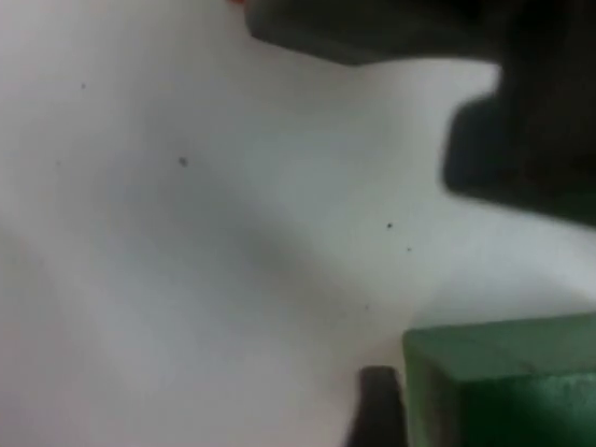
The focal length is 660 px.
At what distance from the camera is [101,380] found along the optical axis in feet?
0.462

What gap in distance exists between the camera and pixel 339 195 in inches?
5.57

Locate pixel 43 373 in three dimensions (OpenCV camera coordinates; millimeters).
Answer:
(-53, 32, 141)

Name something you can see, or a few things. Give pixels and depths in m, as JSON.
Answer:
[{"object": "green cube", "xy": [540, 395], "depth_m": 0.092}]

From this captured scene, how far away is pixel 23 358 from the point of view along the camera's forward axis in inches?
5.55

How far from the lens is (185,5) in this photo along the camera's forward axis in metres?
0.142

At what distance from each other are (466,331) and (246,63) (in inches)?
2.85

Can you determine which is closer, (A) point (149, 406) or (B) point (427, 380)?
(B) point (427, 380)

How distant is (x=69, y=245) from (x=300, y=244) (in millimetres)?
49

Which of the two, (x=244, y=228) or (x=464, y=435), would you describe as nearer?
(x=464, y=435)

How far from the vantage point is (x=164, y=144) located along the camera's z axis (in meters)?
0.142

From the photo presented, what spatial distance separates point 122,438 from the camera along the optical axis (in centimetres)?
14.1

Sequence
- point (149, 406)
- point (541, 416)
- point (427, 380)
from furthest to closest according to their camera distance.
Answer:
point (149, 406) → point (427, 380) → point (541, 416)

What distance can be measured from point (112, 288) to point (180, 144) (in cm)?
3.4

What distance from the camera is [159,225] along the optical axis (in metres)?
0.141

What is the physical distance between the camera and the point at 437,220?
141 millimetres

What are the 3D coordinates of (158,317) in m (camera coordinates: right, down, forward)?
(-0.030, 0.020, 0.141)
